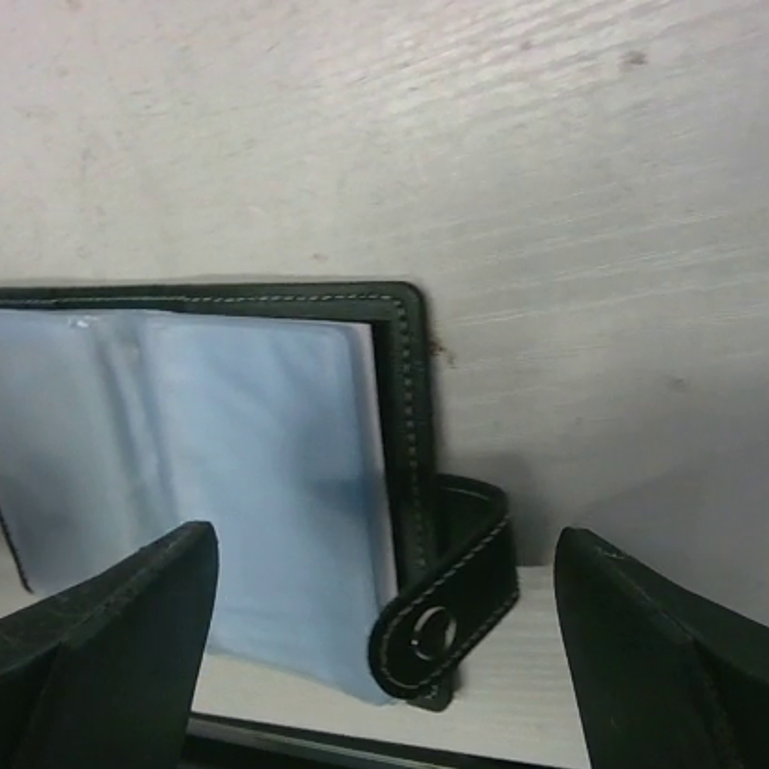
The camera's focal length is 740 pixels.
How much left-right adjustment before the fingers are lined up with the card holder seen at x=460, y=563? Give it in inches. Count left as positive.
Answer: -0.6
